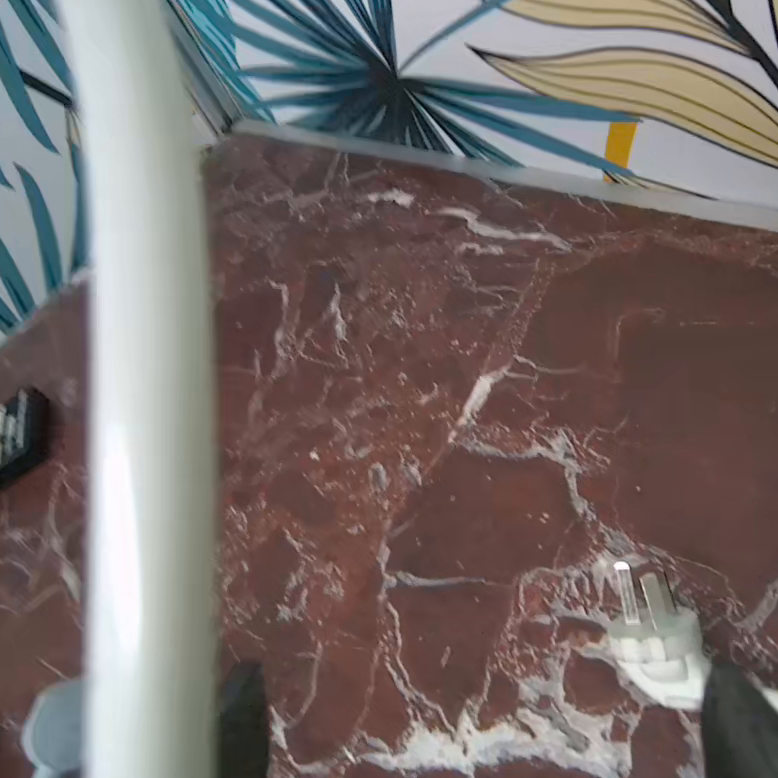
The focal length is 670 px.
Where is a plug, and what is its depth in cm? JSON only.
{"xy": [652, 634], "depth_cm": 25.0}
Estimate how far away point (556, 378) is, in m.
0.377
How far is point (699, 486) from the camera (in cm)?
31.1
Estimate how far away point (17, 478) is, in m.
0.475
